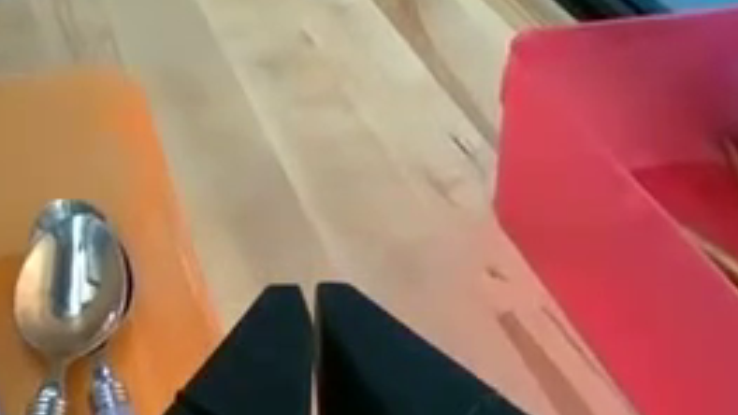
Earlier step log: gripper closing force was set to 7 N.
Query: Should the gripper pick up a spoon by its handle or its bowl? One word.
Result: Handle
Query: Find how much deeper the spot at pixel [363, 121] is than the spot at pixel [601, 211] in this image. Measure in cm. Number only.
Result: 10.6
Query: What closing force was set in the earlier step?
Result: 7 N
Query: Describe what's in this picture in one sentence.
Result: A black gripper points over a light wooden table with two metal spoons on an orange surface at left and a pinkish-red bin at right.
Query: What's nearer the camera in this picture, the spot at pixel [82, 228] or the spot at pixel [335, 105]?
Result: spot at pixel [82, 228]
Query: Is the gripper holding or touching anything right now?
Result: No, the jaws look closed with nothing held between them.
